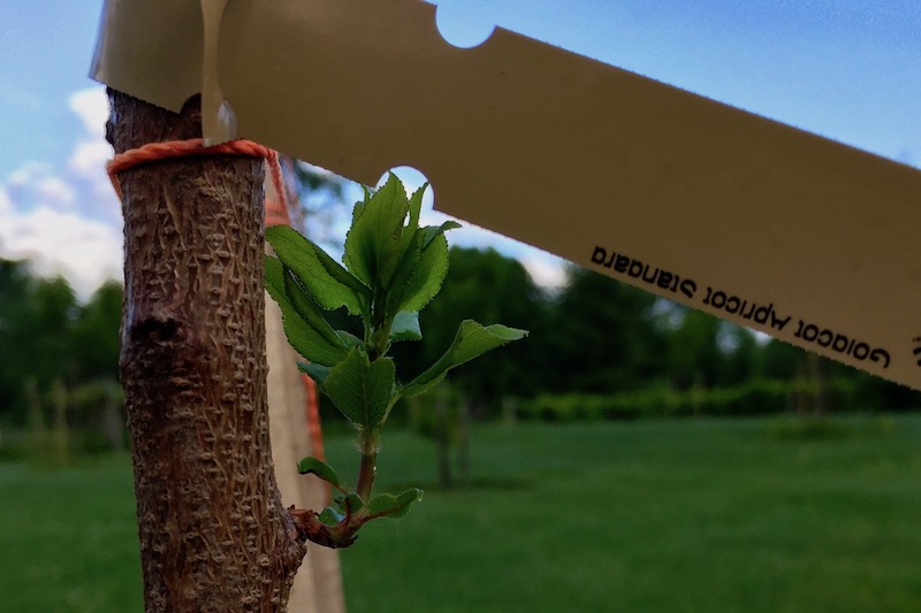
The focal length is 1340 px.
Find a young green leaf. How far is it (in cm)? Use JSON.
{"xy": [463, 352], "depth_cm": 18.4}
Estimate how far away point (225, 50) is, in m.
0.17
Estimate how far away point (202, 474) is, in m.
0.17
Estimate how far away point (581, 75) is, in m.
0.17
